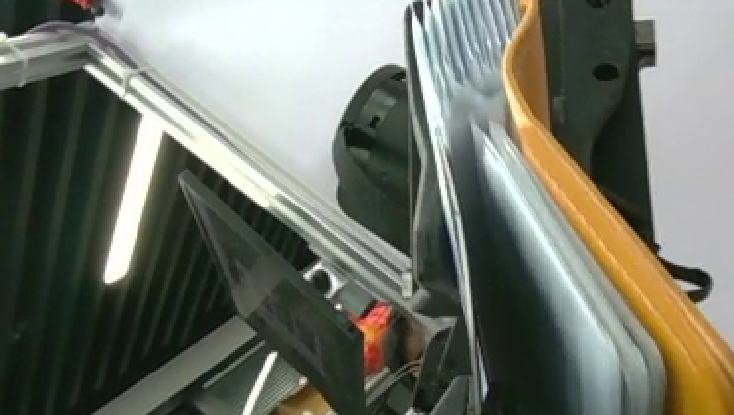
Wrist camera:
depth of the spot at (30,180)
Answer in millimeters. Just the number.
3164
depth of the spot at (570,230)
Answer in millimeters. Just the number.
118
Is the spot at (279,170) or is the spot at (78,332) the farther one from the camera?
spot at (78,332)
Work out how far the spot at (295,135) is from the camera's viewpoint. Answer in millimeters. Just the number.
849
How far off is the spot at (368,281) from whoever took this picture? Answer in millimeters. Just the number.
830
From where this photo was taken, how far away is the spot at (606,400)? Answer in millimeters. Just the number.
101
